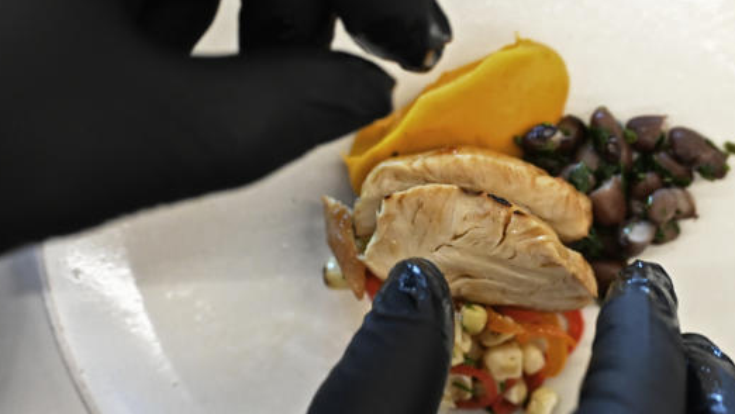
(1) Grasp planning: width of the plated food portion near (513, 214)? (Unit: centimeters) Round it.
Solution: Approximately 10 cm.
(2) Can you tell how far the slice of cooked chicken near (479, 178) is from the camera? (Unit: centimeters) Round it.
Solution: Its depth is about 30 cm.
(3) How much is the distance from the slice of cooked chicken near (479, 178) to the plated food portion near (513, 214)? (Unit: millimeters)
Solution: I get 15 mm.
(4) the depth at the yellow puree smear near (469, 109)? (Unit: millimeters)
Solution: About 308 mm.
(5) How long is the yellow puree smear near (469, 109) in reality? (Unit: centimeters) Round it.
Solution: Around 7 cm, longest side.
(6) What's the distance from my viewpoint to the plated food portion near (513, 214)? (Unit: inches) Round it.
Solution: The camera is 12 in from the plated food portion near (513, 214).
